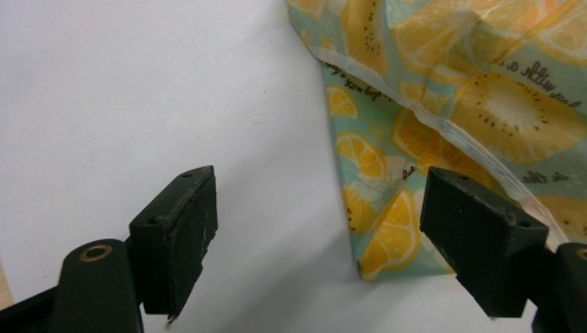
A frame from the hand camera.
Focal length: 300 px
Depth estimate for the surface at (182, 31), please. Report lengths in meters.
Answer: 0.202 meters.
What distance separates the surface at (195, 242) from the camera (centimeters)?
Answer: 8.1 centimeters.
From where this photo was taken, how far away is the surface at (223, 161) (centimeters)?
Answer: 16.1 centimeters.
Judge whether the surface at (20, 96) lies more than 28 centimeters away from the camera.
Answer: No.
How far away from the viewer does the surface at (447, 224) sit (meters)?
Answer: 0.086 meters.
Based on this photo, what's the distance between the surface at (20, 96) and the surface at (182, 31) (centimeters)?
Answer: 10.4 centimeters.
